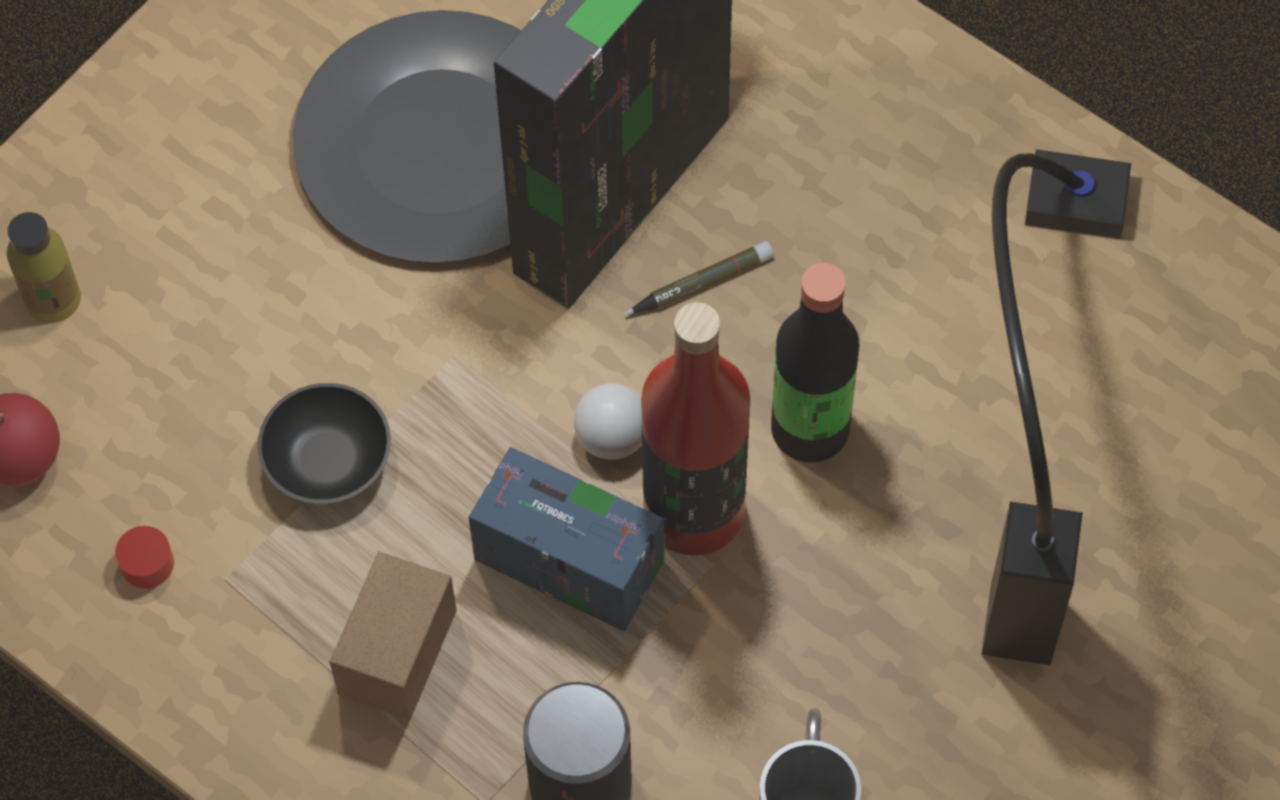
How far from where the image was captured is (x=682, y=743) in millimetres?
2314

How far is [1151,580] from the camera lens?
236.6cm

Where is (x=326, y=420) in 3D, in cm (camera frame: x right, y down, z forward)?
(-23.7, 1.5, 242.2)

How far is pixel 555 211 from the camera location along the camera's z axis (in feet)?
7.67

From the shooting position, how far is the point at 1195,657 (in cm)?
233.9

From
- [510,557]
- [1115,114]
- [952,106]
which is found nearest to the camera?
[510,557]

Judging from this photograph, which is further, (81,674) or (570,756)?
(81,674)

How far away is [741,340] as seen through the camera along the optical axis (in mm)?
2457

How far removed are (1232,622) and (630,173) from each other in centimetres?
55.6

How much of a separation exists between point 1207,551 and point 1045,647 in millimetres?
160

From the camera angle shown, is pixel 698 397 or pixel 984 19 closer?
pixel 698 397

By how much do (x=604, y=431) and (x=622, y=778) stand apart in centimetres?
27.7

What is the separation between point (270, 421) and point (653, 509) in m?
0.30

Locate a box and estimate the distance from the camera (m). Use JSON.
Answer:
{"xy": [603, 125], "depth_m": 2.302}

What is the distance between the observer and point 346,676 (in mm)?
2286

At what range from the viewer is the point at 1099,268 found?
97.69 inches

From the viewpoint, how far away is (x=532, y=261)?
2439 millimetres

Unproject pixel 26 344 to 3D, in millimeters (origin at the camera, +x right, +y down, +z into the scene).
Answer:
(-470, -43, 2460)
